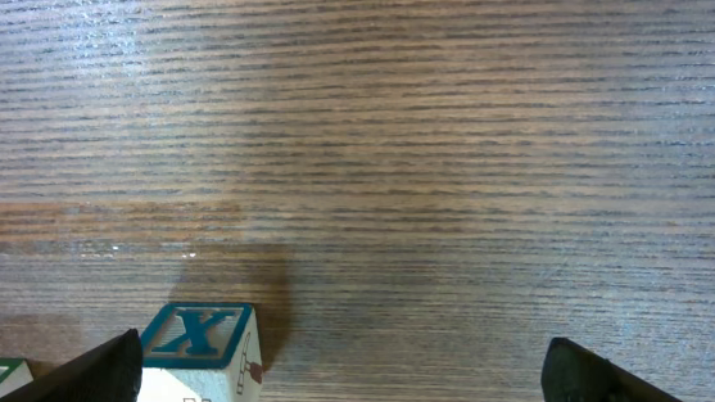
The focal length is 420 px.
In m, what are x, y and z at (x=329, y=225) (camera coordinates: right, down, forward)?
(-0.008, 0.007, 0.119)

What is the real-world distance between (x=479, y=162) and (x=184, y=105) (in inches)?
3.13

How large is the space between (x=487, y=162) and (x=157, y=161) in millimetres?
90

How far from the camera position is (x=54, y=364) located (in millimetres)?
141

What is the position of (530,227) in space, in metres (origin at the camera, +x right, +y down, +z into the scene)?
(0.048, 0.008, 0.118)

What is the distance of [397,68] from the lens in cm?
10.4

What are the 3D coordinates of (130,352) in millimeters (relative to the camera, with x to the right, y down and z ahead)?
(-50, 33, 89)

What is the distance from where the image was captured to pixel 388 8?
99mm

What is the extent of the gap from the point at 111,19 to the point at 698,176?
0.513 ft

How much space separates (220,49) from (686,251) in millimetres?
138

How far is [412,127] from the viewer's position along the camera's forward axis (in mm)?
109

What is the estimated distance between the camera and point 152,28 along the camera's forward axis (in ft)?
0.333

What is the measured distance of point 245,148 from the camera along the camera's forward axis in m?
0.112

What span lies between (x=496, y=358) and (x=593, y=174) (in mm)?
65

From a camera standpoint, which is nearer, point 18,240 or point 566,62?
point 566,62

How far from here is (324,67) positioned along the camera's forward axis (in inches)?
4.10

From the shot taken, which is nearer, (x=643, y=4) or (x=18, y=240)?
(x=643, y=4)

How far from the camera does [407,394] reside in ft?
0.464

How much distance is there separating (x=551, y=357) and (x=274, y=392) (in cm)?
9.3

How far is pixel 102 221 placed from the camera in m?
0.121
